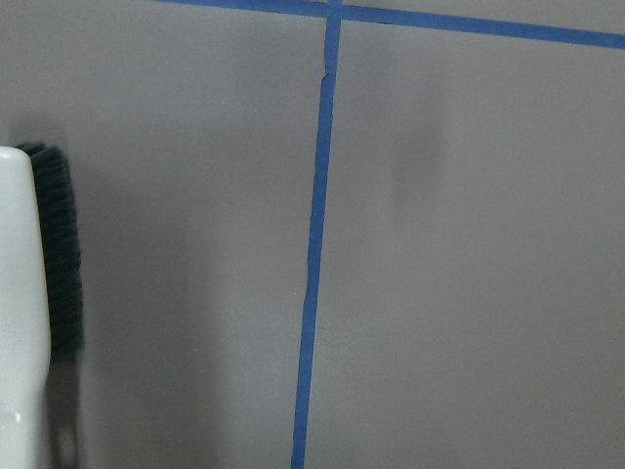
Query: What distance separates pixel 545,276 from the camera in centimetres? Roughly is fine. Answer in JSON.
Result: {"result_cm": 35}
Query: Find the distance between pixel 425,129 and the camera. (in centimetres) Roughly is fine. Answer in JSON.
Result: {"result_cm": 33}
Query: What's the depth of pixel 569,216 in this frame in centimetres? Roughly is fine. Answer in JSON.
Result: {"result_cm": 34}
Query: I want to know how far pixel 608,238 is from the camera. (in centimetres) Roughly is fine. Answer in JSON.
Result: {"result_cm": 35}
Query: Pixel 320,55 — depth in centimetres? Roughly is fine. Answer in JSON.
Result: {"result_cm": 32}
